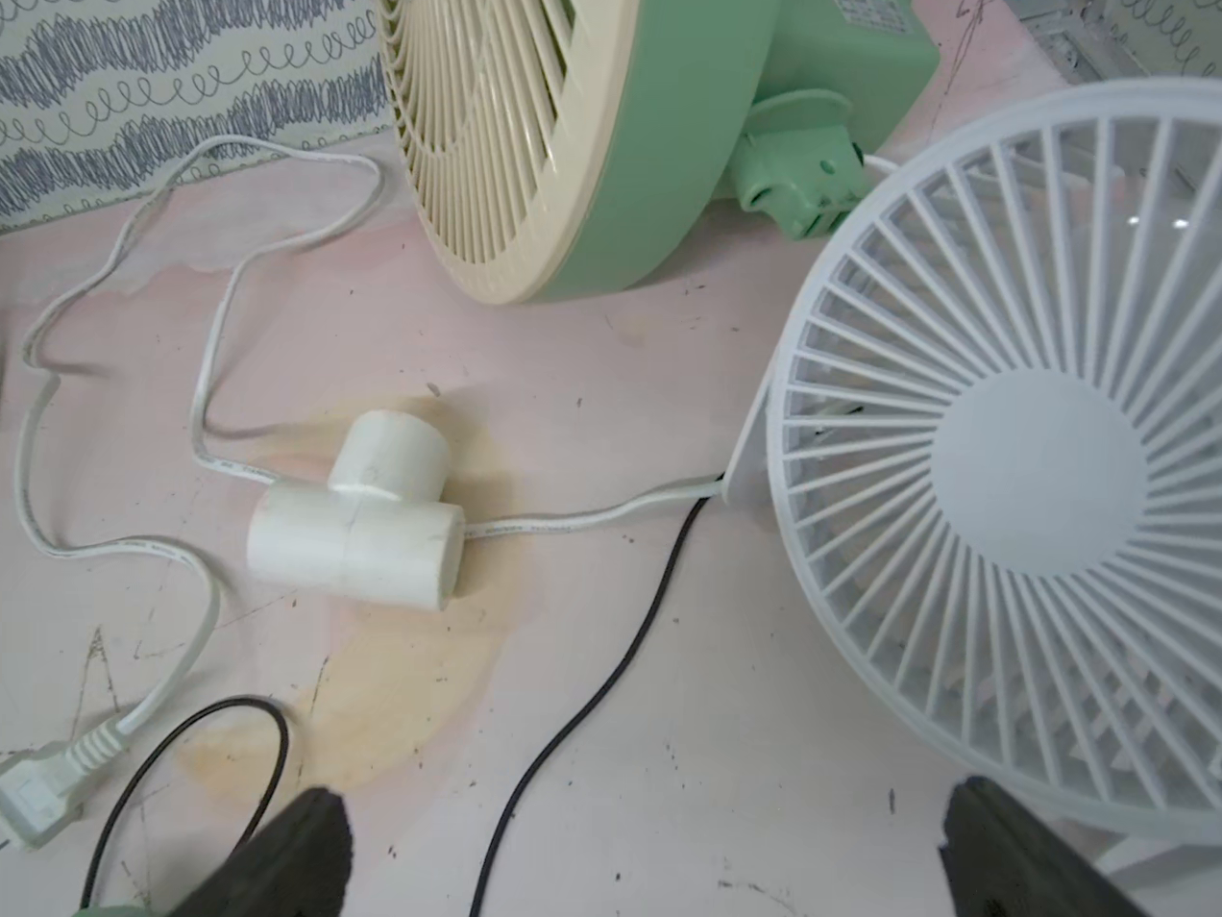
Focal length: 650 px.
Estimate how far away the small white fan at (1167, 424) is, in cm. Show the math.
Physical span ~ 11.5 cm
Endpoints: (1167, 79), (1167, 839)
Span in pixels = 839 - 79 = 760 px
Distance from the camera = focal length * physical span / span in pixels = 650 * 11.5 / 760 = 9.8 cm
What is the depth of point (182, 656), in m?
0.23
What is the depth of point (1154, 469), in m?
0.11
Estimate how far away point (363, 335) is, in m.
0.30
